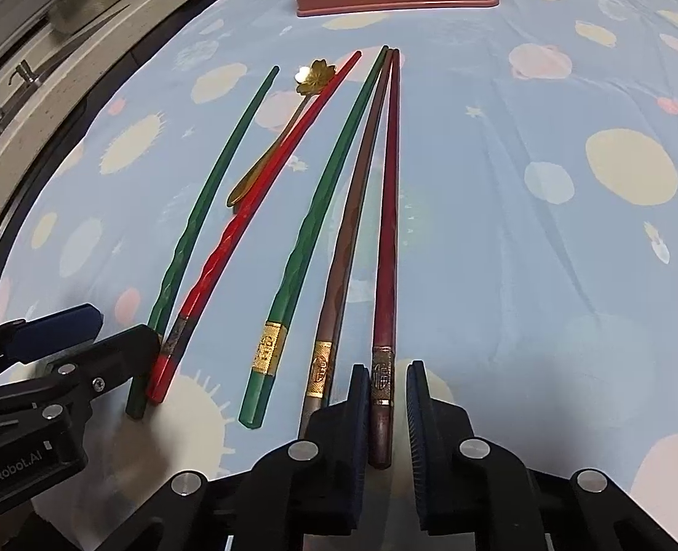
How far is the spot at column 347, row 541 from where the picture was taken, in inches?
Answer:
3.9 inches
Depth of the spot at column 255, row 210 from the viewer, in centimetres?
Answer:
17.8 centimetres
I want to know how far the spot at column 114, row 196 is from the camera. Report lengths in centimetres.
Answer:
22.9 centimetres
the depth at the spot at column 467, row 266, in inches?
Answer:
5.3 inches
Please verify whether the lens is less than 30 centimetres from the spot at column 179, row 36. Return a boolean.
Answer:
False
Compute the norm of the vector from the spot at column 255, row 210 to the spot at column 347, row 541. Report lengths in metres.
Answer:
0.145 metres
